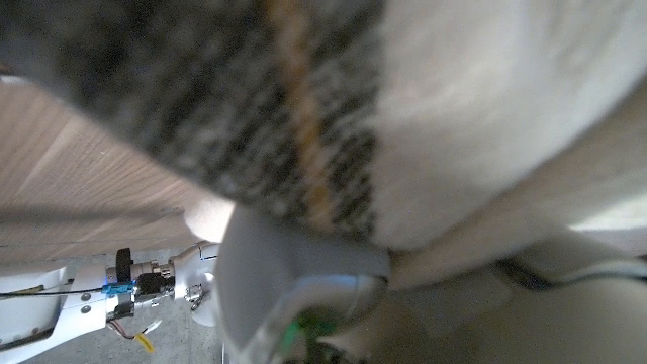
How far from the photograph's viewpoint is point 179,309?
2.599ft

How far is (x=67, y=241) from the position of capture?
1.441ft

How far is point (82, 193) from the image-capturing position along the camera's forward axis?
257mm

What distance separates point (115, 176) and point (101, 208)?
0.125m

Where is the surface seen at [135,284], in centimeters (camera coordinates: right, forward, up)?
(-23.1, 27.5, -10.3)

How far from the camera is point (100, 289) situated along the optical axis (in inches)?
10.03

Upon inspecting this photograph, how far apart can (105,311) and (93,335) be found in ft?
1.806

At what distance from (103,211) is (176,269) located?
0.129 meters

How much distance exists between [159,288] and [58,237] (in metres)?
0.283

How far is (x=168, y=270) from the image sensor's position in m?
0.313

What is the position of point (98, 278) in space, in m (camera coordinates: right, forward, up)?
(-0.260, 0.258, -0.090)

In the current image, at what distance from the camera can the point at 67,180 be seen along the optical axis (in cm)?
22.3

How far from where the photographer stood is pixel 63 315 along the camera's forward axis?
0.783 feet

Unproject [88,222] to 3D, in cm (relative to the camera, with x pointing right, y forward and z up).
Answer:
(-37.6, 35.7, -4.3)

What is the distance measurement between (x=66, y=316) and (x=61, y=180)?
0.136m

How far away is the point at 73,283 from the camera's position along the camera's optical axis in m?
0.246

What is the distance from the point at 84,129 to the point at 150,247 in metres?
0.642

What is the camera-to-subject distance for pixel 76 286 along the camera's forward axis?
24.6 centimetres
